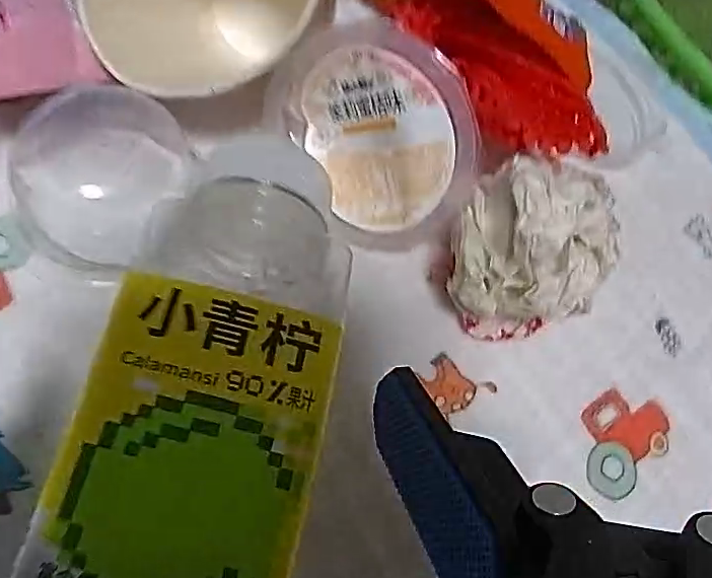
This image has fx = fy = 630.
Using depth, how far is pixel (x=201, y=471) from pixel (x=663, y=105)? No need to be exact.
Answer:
Taking depth into account, pixel (x=201, y=471) and pixel (x=663, y=105) are 12 inches apart.
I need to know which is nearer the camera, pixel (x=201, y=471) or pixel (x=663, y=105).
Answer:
Of pixel (x=201, y=471) and pixel (x=663, y=105), the lower depth value goes to pixel (x=201, y=471).
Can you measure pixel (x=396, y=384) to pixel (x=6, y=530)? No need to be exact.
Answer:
Pixel (x=396, y=384) and pixel (x=6, y=530) are 4 inches apart.
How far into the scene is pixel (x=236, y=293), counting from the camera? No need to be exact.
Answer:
The scene depth at pixel (x=236, y=293) is 5 inches.
